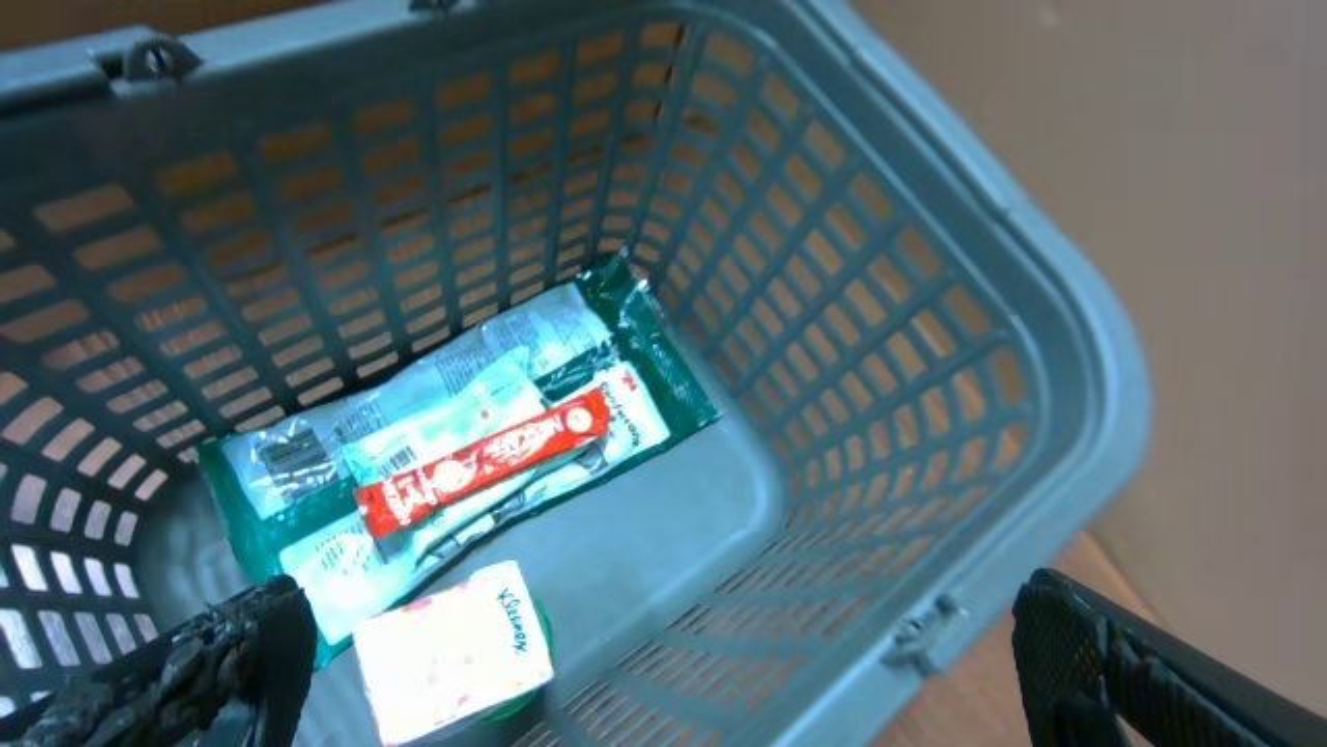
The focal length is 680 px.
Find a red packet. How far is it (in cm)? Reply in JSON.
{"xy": [399, 501], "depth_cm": 37.0}
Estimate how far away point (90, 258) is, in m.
0.244
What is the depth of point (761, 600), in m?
0.325
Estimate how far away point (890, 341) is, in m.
0.344
